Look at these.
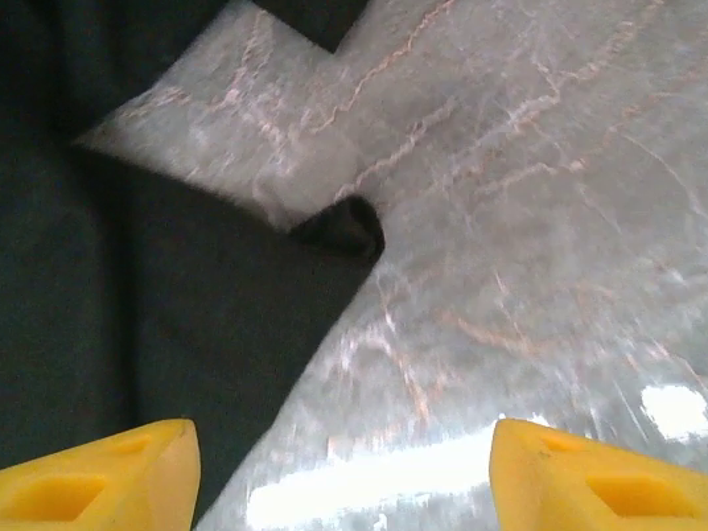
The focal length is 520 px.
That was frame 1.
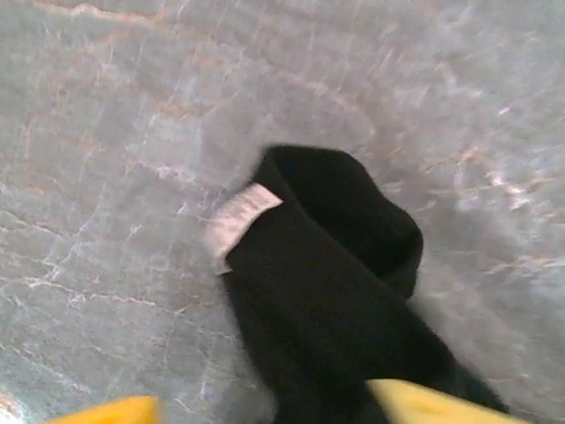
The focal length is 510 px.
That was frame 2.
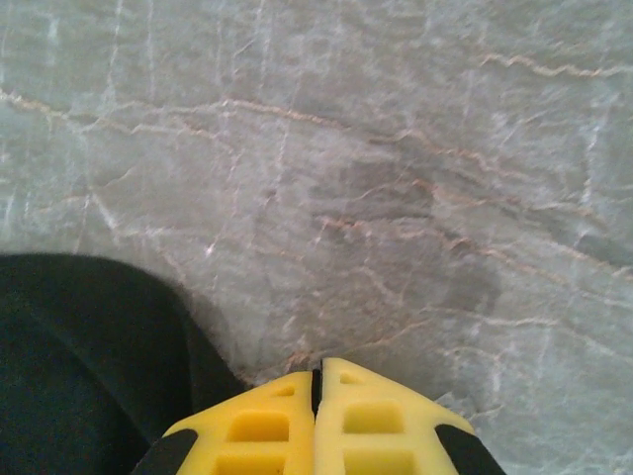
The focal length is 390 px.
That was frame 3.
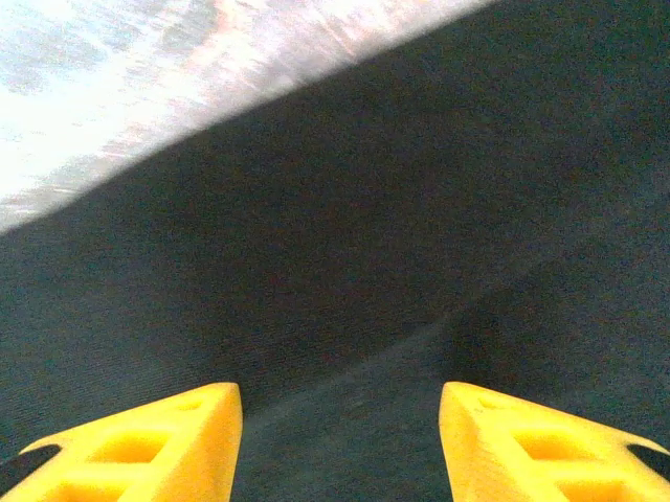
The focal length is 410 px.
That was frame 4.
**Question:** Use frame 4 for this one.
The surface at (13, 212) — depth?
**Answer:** About 9.8cm

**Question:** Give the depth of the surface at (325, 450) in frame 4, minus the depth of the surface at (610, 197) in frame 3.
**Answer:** 3.1cm

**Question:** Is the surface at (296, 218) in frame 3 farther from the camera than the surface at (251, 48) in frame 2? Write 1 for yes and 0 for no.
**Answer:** 0

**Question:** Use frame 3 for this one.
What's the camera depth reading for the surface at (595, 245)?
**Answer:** About 8.5cm

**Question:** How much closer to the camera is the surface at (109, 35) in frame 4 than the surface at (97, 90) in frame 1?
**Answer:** 4.4cm

